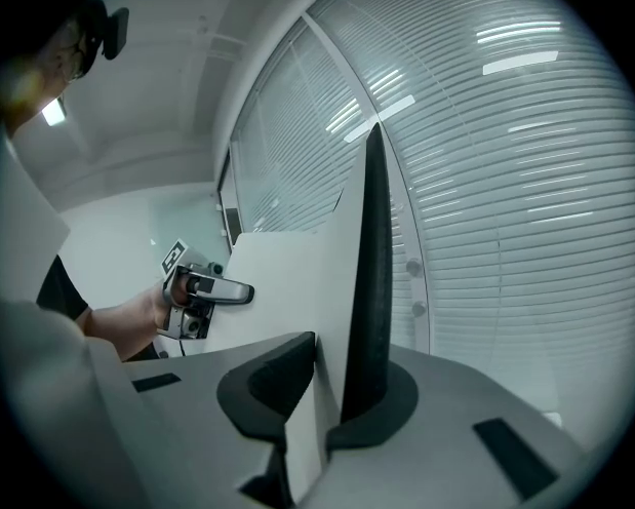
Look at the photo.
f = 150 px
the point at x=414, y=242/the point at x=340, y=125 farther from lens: the point at x=340, y=125
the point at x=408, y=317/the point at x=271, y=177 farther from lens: the point at x=271, y=177
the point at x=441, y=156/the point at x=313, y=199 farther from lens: the point at x=313, y=199
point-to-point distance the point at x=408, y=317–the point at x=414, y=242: 8.2 in
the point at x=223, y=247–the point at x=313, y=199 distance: 76.8 in
